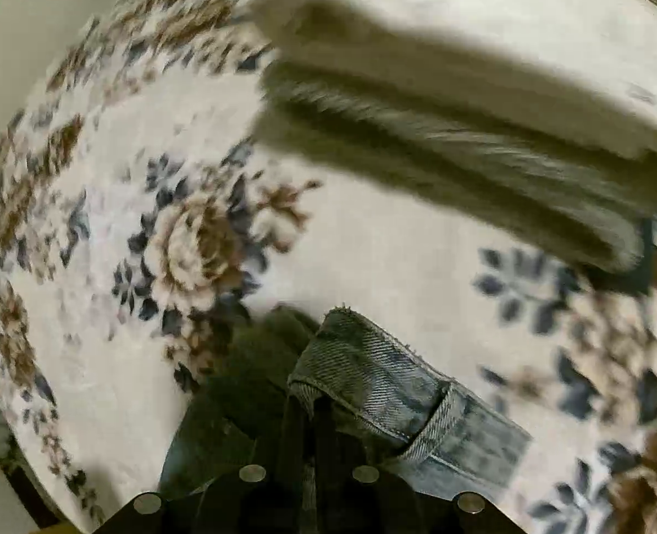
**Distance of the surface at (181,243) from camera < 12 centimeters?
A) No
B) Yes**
A

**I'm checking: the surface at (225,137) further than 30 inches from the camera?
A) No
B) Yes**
A

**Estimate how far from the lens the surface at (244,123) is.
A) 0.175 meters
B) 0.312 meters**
B

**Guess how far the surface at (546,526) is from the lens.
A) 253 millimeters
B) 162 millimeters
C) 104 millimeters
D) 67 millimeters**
B

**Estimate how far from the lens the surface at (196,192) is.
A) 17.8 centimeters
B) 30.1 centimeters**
B

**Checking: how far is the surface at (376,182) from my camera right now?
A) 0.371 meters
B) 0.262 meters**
B

